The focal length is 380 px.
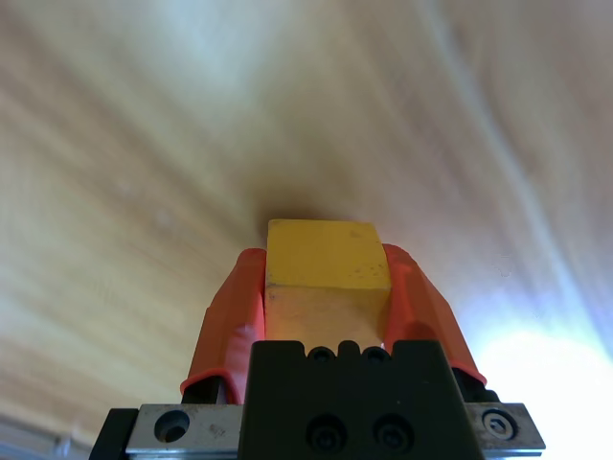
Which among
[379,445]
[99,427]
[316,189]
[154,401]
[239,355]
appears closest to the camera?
[379,445]

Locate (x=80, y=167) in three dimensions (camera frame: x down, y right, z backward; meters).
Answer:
(-0.025, -0.081, -0.133)

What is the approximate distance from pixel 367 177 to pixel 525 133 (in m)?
0.06

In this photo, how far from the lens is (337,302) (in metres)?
0.13

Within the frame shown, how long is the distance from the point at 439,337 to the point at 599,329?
0.15 m

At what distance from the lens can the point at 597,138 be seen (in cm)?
12.8

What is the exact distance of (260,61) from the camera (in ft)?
0.37

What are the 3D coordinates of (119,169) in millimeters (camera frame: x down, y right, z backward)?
(-25, -67, -134)

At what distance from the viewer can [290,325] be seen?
132 mm

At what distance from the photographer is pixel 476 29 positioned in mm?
107

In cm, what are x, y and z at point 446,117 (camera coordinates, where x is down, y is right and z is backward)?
(-4.0, 4.6, -12.3)

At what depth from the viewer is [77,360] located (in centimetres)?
20.9

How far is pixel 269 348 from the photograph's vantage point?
84 millimetres

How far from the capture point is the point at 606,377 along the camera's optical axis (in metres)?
0.22

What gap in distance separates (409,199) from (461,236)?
0.03m

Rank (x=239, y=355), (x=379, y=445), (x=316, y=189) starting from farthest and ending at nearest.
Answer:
(x=316, y=189), (x=239, y=355), (x=379, y=445)

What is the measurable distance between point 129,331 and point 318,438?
0.15 metres

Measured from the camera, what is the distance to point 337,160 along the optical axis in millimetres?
133

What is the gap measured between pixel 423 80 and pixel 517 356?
17.0 cm

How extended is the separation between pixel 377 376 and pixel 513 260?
116mm

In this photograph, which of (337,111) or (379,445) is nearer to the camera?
(379,445)

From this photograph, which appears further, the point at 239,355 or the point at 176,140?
the point at 176,140
